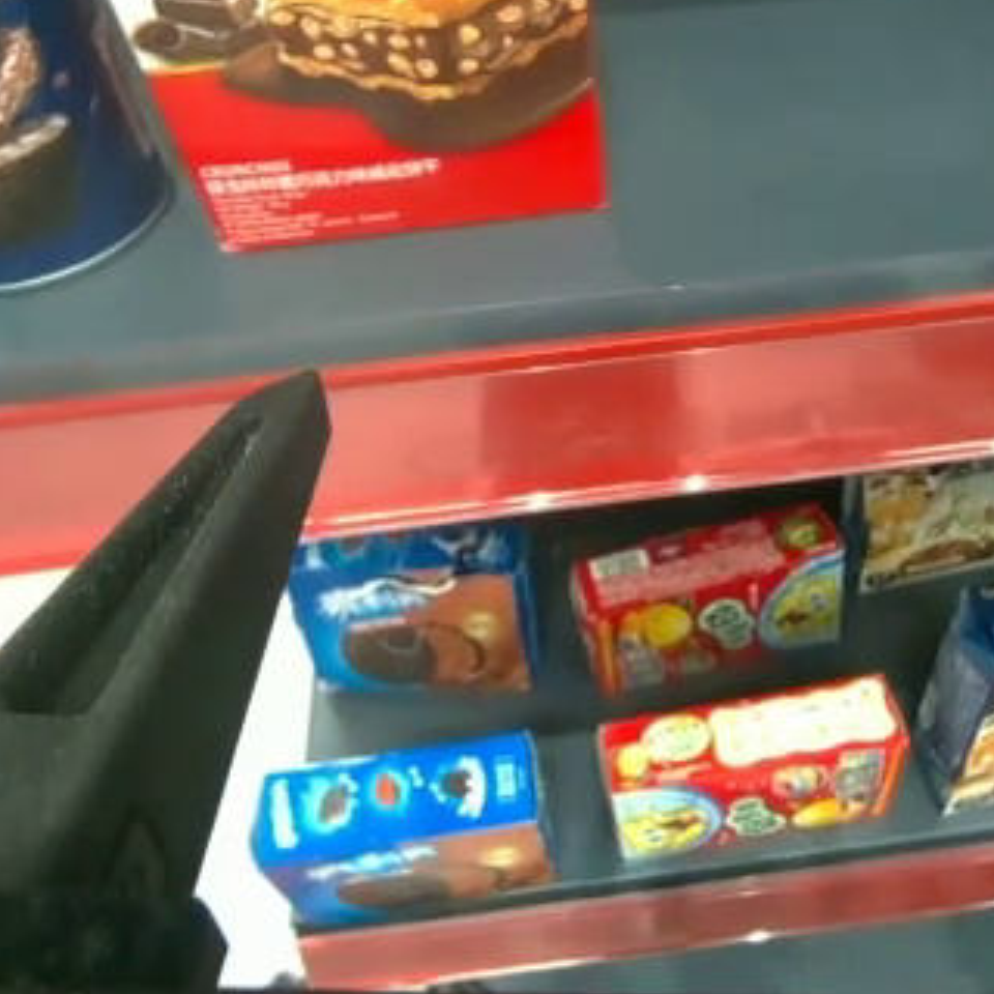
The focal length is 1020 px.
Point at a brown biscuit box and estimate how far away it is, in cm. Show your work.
Position in the image: (358, 32)
Opposite edges: (147, 77), (590, 43)
Span in pixels = √((590 − 147)² + (77 − 43)²) = 444 px
Physical span ≈ 8.8 cm
Distance = focal length × physical span ÷ span in pixels = 1020 × 8.8 ÷ 444 = 20.2 cm
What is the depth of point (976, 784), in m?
0.48
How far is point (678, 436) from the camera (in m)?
0.22
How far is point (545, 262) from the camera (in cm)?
22.3
